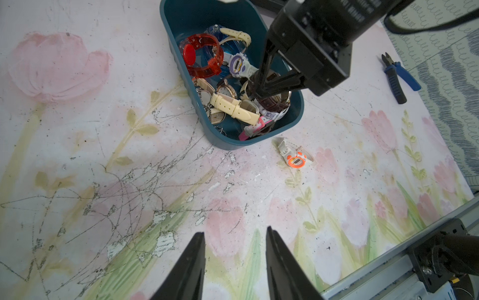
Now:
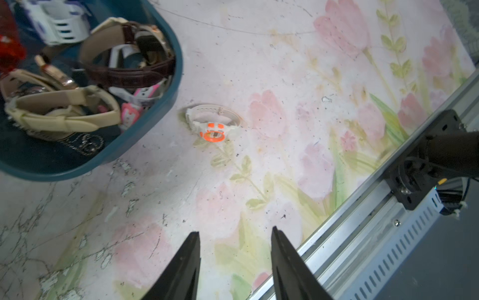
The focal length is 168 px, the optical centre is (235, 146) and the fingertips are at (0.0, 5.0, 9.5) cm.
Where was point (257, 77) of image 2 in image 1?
[323, 137]
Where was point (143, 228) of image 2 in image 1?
[231, 207]
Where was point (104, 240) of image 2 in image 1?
[204, 203]
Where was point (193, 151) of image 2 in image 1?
[275, 168]
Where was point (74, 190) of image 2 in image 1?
[198, 159]
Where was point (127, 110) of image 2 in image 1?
[259, 122]
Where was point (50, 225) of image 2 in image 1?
[176, 176]
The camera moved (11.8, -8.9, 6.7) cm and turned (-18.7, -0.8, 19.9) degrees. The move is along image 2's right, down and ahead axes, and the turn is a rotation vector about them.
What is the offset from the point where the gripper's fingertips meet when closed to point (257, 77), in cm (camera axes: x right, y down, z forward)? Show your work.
Same point in image 1: (323, 137)
Lens distortion: small
Without the rotation = (323, 137) rotated by (18.7, 0.8, -19.9) degrees = (316, 45)
Disparity in x = 316 - 257 = 59 px
Pixels from centre = 316 - 235 = 81 px
Depth = (focal length × move right - pixels from centre × move ahead) / disparity = (168 × 11.8 - 81 × 6.7) / 59 = (1982.4 - 542.7) / 59 = 1439.7 / 59 = 24.4 cm
Right of the camera ≈ 3.1 cm
Down from the camera ≈ -9.3 cm
Offset = (right, down, depth) - fingertips = (3.1, -9.3, 24.4) - (0.0, 5.0, 9.5) = (3.1, -14.3, 14.9) cm
Would closing now pinch that exact spot? no
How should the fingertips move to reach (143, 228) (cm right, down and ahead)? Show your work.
Same point in image 1: (231, 207)
Lens distortion: small
Without the rotation = (231, 207) rotated by (18.7, 0.8, -19.9) degrees = (244, 148)
Disparity in x = 244 - 143 = 101 px
Pixels from centre = 244 - 235 = 9 px
Depth = (focal length × move right - pixels from centre × move ahead) / disparity = (168 × 11.8 - 9 × 6.7) / 101 = (1982.4 - 60.3) / 101 = 1922.1 / 101 = 19.0 cm
Right of the camera ≈ -10.5 cm
Down from the camera ≈ 8.7 cm
Offset = (right, down, depth) - fingertips = (-10.5, 8.7, 19.0) - (0.0, 5.0, 9.5) = (-10.5, 3.7, 9.5) cm
Would closing now pinch that exact spot? no
